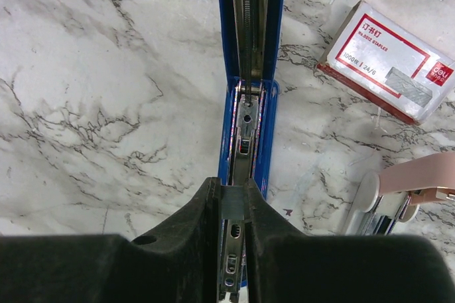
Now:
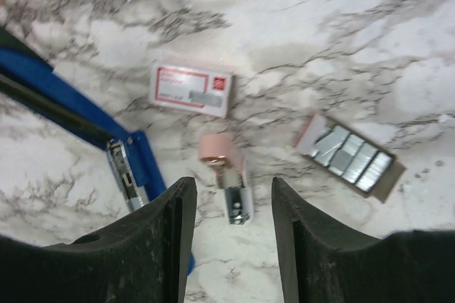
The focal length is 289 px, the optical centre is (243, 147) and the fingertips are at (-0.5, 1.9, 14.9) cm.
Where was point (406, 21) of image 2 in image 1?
out of view
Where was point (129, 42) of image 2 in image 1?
out of view
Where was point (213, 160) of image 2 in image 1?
[452, 194]
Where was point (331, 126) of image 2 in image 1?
out of view
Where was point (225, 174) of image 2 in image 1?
[386, 198]
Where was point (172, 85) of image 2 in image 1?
[370, 48]
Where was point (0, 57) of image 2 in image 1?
out of view
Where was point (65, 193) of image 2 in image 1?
[117, 136]
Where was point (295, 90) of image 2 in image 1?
out of view
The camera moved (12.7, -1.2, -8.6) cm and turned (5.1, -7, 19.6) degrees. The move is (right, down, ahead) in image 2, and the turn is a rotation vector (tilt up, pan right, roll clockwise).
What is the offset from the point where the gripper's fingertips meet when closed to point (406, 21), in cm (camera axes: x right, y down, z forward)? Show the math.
In image 1: out of view, so can't triangulate
Estimated depth ≈ 21.7 cm
Right of the camera ≈ 12.4 cm
Down from the camera ≈ -9.6 cm
Offset = (right, down, depth) - fingertips = (12.4, -9.6, 21.7) - (-0.5, 1.9, 14.9) = (12.9, -11.5, 6.8) cm
Is that point where the fingertips would close? no
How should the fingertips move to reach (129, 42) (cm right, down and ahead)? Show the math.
In image 1: out of view, so can't triangulate
Estimated depth ≈ 25.3 cm
Right of the camera = (x - centre x) * depth / focal length = (129 - 243) * 25.3 / 289 = -10.0 cm
Down from the camera = (y - centre y) * depth / focal length = (42 - 147) * 25.3 / 289 = -9.2 cm
Offset = (right, down, depth) - fingertips = (-10.0, -9.2, 25.3) - (-0.5, 1.9, 14.9) = (-9.5, -11.1, 10.4) cm
Is that point where the fingertips would close? no
